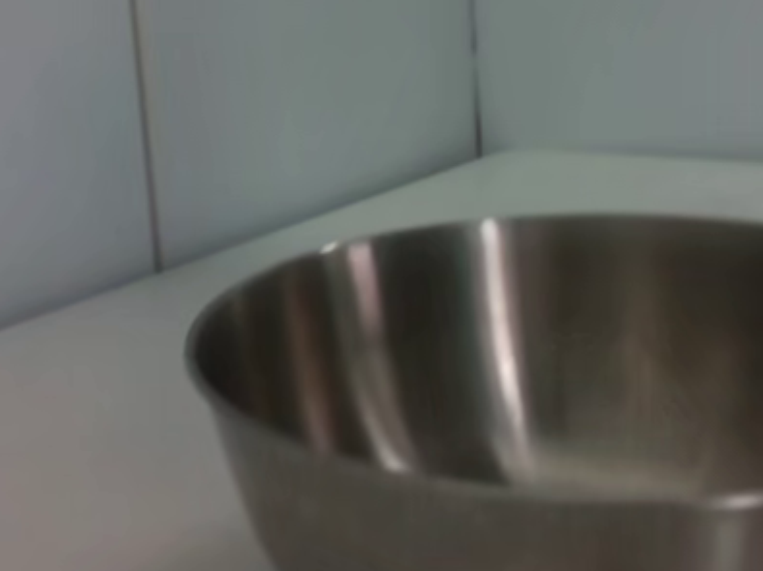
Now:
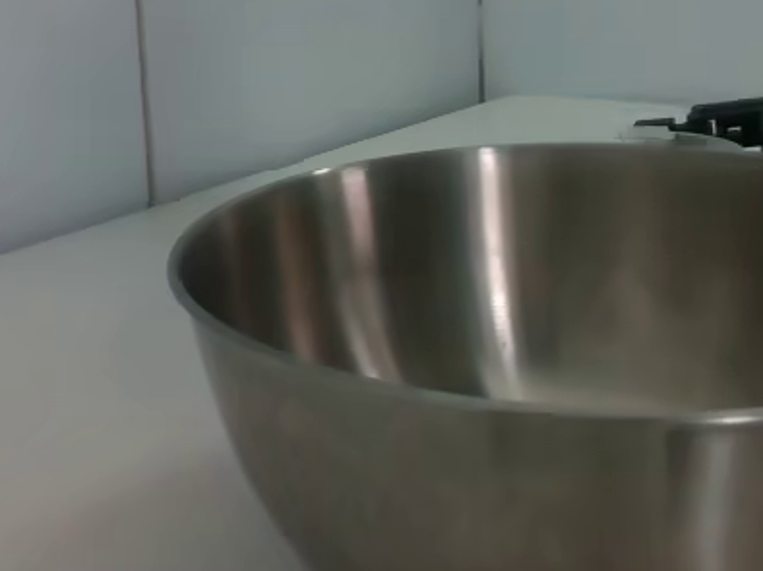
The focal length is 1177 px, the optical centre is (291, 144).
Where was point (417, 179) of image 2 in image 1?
[421, 252]
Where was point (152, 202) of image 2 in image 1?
[158, 267]
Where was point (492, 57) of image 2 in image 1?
[488, 111]
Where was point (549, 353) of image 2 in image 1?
[558, 421]
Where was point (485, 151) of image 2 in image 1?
[487, 224]
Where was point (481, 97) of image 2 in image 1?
[478, 151]
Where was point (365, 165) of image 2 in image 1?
[370, 240]
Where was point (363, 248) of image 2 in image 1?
[371, 322]
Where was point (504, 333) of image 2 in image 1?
[513, 402]
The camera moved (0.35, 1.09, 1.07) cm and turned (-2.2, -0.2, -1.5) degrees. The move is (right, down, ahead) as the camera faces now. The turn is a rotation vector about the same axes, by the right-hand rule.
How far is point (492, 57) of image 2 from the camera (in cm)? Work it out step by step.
In image 1: (488, 111)
Lens distortion: small
Corrected for the turn = (488, 111) rotated by (2.2, 0.2, 1.5) degrees = (494, 71)
Parallax in y = 71 - 57 = 14 px
Pixels from centre = 71 - 144 = -73 px
Depth = (focal length * move down - pixels from centre * move ahead) / parallax = (1177 * 1.09 - (-73) * 1.07) / 14 = (1282.93 - (-78.11)) / 14 = 1361.04 / 14 = 97.2 cm
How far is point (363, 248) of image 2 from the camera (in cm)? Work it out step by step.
In image 1: (371, 322)
Lens distortion: small
Corrected for the turn = (371, 322) rotated by (2.2, 0.2, 1.5) degrees = (371, 278)
Parallax in y = 278 - 248 = 30 px
Pixels from centre = 278 - 144 = 134 px
Depth = (focal length * move down - pixels from centre * move ahead) / parallax = (1177 * 1.09 - 134 * 1.07) / 30 = (1282.93 - 143.38) / 30 = 1139.55 / 30 = 38.0 cm
